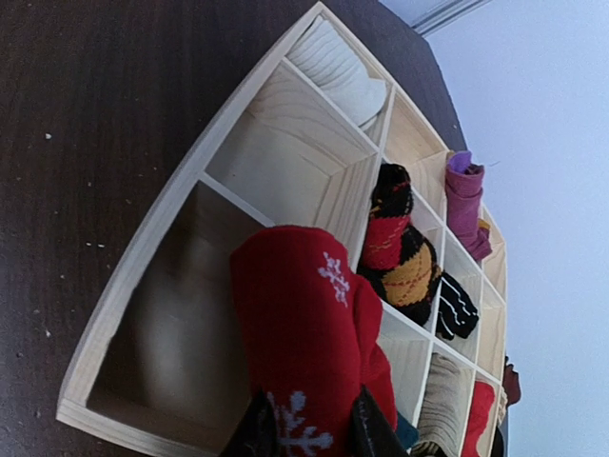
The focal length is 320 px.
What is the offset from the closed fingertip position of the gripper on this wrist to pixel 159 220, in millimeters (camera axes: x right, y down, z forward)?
(-49, -57, 4)

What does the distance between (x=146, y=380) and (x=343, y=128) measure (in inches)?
6.55

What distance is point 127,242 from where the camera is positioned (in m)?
0.13

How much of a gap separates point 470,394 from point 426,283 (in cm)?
11.6

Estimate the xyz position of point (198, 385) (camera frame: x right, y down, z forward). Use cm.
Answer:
(-5.2, 7.5, 13.5)

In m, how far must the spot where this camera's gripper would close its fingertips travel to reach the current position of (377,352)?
0.03

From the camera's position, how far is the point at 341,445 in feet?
0.20

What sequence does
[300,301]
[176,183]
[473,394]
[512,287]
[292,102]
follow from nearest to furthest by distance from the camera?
1. [300,301]
2. [176,183]
3. [292,102]
4. [473,394]
5. [512,287]

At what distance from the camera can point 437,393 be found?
0.18 meters

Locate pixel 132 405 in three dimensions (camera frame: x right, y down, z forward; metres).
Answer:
(-0.076, 0.078, 0.112)

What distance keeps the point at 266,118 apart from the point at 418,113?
0.446 feet

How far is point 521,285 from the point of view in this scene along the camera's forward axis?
1.415 ft

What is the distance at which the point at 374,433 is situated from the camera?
0.06 m

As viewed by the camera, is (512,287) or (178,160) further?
(512,287)

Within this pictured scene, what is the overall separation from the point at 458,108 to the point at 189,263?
53.8cm

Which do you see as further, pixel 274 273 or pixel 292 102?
pixel 292 102

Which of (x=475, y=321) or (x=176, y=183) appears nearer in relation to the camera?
(x=176, y=183)

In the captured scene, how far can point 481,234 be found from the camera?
276 millimetres

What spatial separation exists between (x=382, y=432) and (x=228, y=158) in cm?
15.4

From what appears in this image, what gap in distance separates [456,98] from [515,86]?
114mm

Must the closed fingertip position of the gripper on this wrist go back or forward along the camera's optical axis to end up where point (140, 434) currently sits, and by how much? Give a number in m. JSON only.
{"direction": "back", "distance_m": 0.019}

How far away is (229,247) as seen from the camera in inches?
5.90

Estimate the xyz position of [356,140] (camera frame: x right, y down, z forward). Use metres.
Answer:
(0.028, -0.051, 0.186)

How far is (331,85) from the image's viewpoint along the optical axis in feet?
0.66

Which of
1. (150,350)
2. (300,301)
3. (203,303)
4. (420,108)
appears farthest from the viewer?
(420,108)

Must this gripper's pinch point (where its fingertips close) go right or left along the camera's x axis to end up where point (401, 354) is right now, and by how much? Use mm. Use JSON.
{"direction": "right", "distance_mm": 57}

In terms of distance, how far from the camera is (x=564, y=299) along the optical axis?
378 millimetres
